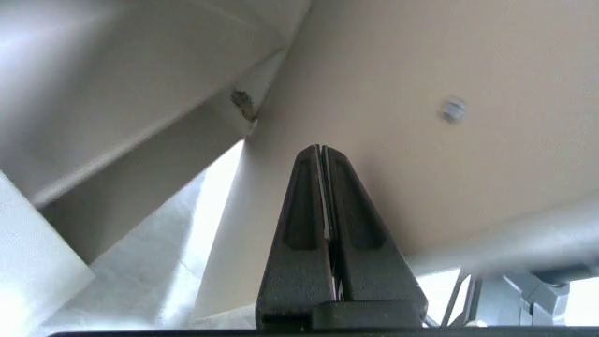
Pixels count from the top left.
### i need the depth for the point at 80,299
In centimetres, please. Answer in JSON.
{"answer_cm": 54.6}

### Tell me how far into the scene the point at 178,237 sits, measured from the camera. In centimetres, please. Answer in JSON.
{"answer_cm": 66.3}

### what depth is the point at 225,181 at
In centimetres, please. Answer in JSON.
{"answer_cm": 76.8}

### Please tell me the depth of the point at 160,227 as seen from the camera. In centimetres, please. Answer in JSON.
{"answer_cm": 65.1}

